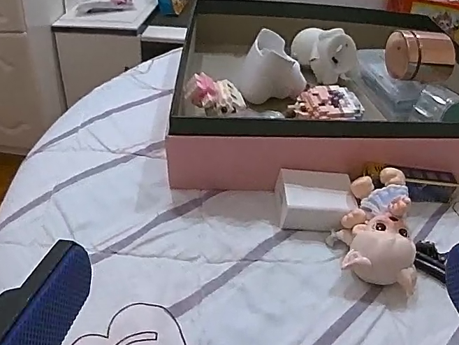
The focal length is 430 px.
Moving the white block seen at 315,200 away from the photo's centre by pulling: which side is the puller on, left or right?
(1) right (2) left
1
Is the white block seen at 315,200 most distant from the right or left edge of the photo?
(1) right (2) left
2
